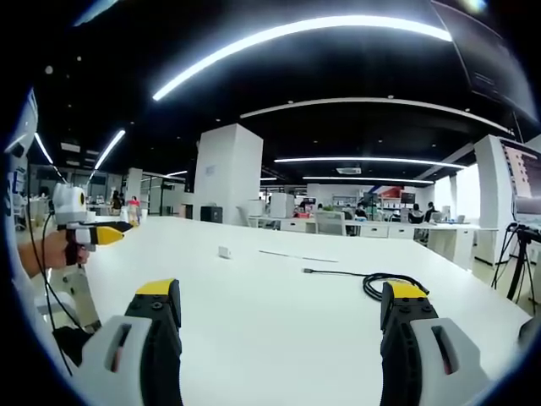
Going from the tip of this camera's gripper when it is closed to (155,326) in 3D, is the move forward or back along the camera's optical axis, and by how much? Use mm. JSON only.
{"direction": "back", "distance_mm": 75}

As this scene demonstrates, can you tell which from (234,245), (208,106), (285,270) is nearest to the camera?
(285,270)

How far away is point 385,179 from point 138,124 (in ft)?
23.956

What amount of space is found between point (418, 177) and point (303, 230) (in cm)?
537.0

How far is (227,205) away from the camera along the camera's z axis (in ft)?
10.510

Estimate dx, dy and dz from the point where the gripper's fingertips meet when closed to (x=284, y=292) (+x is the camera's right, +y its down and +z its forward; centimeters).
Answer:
(-0.2, 11.4, 19.8)

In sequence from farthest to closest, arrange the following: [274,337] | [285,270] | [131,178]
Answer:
[131,178], [285,270], [274,337]

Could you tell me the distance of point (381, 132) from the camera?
324.8 cm

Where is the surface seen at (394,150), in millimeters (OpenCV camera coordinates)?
(3106, -1516, 3967)

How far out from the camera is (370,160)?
476.8 centimetres

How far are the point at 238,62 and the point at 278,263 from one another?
2497 millimetres

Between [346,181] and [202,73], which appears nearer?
[202,73]

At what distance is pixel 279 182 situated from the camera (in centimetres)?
556.8

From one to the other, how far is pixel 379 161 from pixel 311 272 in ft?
17.999

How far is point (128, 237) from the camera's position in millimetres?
591

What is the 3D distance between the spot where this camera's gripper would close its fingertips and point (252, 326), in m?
0.144

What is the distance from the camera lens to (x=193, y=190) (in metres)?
3.674

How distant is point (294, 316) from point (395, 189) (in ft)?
20.815

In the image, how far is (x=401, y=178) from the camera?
5.035 m

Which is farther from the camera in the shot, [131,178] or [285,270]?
[131,178]

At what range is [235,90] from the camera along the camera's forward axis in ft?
7.829

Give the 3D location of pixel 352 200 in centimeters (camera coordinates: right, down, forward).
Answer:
(231.4, -21.6, 541.7)

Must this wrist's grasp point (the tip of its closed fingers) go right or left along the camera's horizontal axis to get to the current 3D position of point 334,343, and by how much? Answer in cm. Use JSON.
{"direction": "right", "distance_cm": 5.7}

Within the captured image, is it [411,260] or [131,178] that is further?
[131,178]

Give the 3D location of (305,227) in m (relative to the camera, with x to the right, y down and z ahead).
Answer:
(0.376, 0.311, 2.593)

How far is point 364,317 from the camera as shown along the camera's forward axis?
8.60 inches

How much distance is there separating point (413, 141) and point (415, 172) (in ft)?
7.524
